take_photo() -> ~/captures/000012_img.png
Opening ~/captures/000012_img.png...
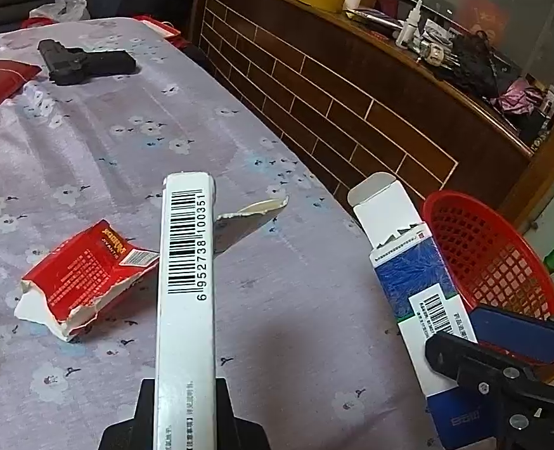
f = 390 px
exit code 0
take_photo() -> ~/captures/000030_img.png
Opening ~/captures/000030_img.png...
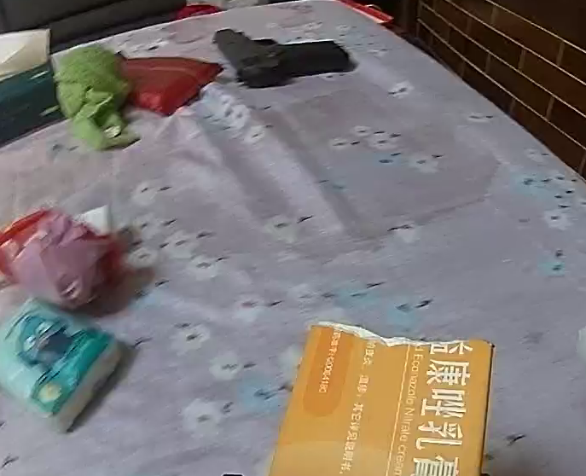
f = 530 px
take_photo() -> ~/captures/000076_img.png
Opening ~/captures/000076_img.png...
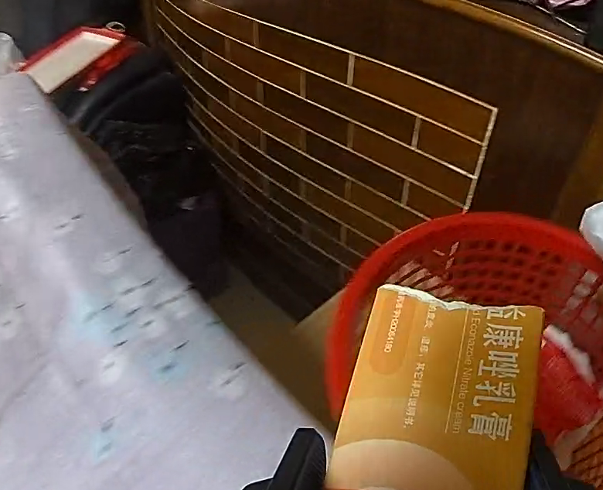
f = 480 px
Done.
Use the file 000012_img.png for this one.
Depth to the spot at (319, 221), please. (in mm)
~347 mm

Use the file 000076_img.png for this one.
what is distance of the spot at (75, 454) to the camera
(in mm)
~229 mm

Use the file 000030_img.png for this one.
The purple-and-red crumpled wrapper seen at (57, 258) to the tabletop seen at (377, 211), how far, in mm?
~198 mm

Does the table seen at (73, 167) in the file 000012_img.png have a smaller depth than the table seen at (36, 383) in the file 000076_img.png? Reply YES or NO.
NO

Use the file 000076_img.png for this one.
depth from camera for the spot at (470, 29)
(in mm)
~446 mm

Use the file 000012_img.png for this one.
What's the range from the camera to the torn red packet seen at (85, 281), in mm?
~227 mm

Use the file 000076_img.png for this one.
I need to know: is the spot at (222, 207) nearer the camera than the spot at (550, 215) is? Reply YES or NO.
NO

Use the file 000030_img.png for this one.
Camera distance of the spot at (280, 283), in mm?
~294 mm

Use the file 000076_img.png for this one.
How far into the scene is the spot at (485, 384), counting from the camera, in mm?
~98 mm

